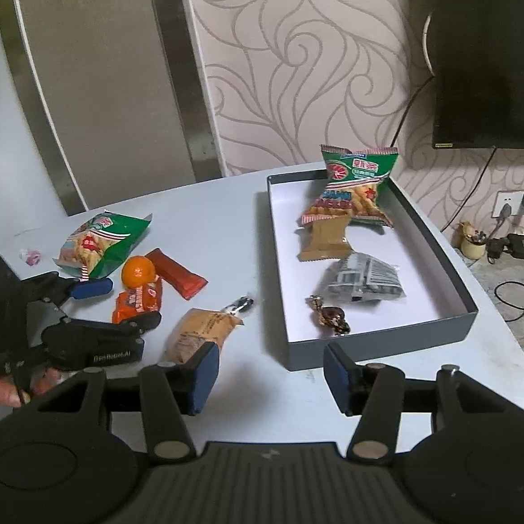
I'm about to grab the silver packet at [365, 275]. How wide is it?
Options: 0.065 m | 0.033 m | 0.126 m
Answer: 0.065 m
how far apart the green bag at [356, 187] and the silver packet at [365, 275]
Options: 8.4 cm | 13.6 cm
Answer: 13.6 cm
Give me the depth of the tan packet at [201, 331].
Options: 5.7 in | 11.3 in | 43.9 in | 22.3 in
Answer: 11.3 in
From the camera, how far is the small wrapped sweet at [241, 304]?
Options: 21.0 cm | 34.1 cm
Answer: 34.1 cm
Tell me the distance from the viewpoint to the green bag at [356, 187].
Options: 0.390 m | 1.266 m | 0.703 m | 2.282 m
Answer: 0.390 m
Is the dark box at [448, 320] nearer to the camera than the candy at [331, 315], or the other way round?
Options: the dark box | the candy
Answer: the dark box
